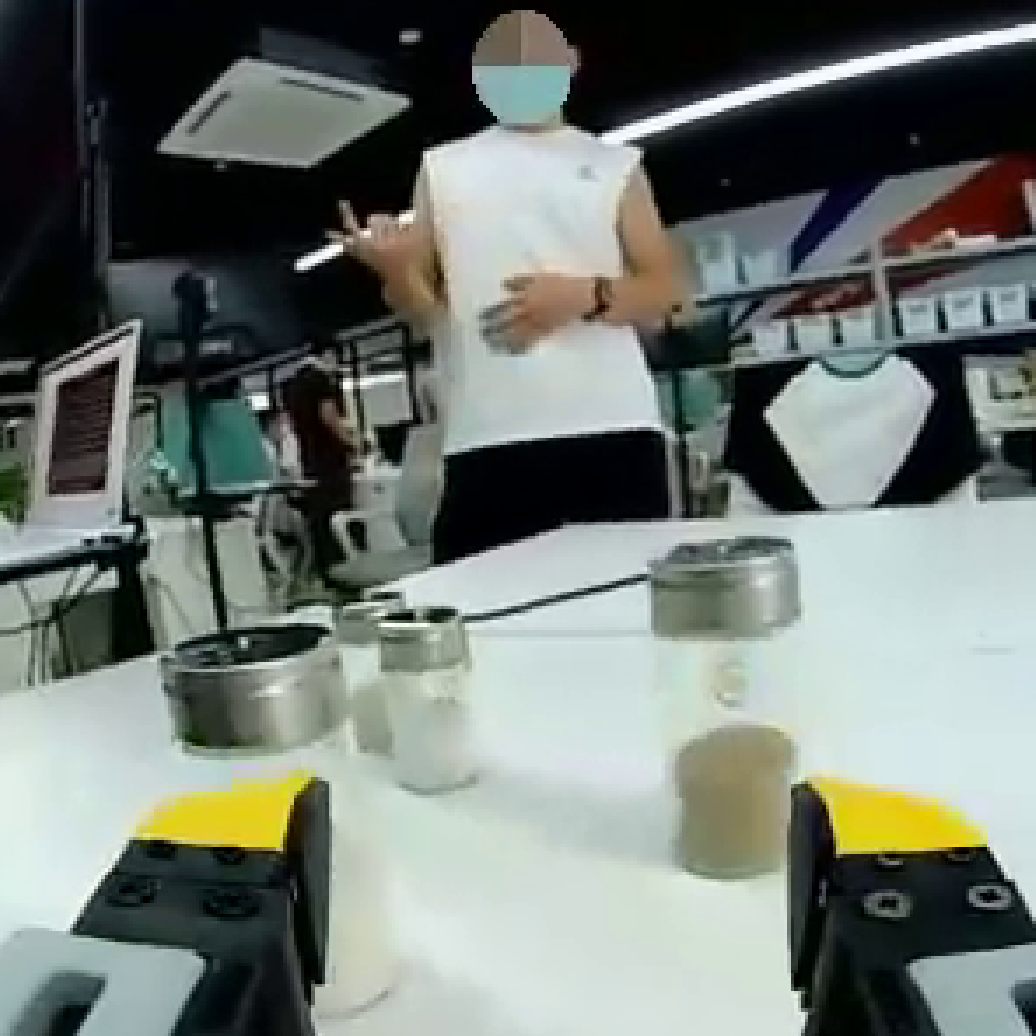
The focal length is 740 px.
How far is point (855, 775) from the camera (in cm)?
30.0
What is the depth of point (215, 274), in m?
2.044
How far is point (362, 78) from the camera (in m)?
2.823
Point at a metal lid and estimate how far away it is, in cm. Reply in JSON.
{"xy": [733, 586], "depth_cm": 23.5}
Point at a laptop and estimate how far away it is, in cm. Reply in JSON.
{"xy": [82, 428], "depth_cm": 80.6}
